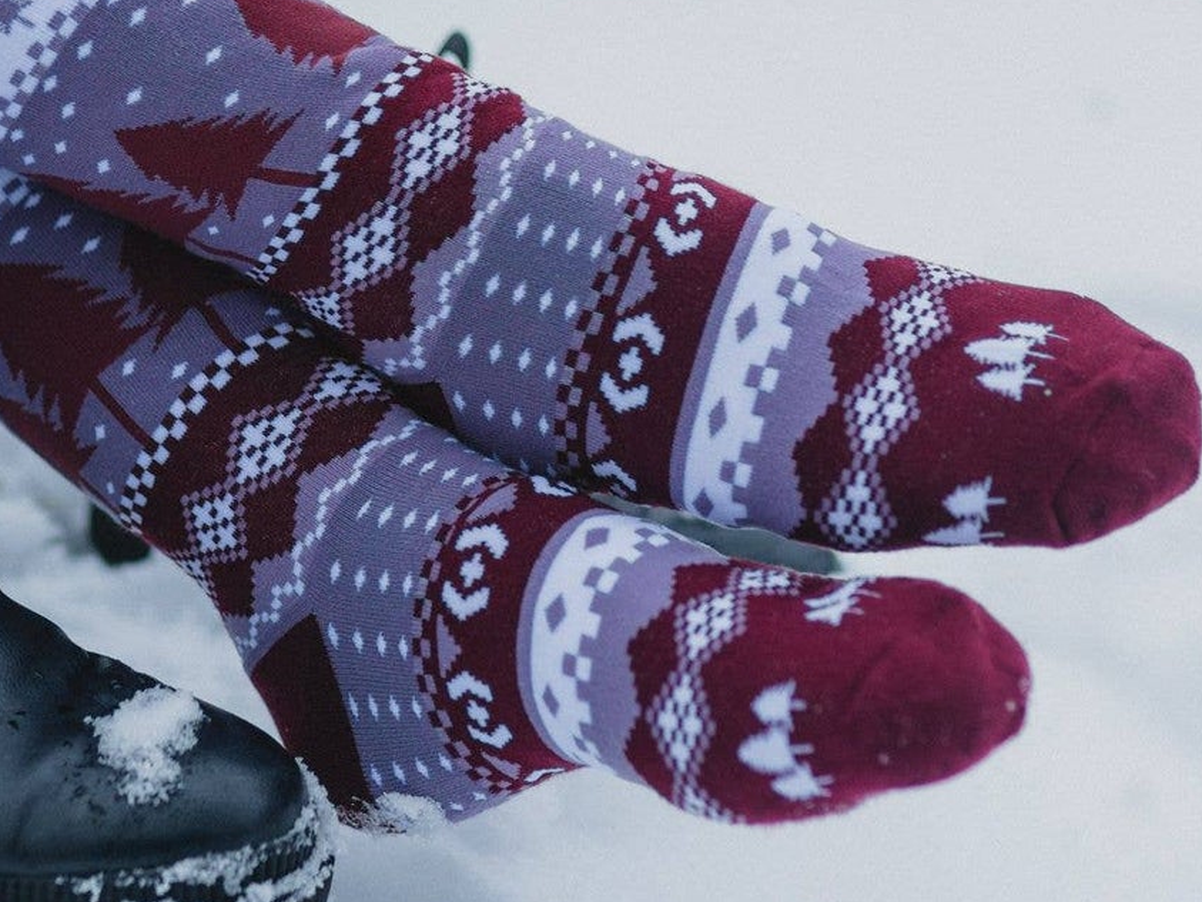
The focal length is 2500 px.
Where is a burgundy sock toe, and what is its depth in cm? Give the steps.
Position in the image: (816, 692)
Edge pixels: (636, 711), (1025, 671)
Apparent span = √((1025 − 636)² + (711 − 671)²) = 391 px
Actual span ≈ 9.4 cm
Distance from the camera = focal length × actual span / apparent span = 2500 × 9.4 / 391 = 60.1 cm
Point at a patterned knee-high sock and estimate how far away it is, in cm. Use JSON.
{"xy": [432, 199], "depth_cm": 69.9}
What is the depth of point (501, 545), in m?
0.65
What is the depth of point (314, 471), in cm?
70.0
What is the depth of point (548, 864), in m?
0.73
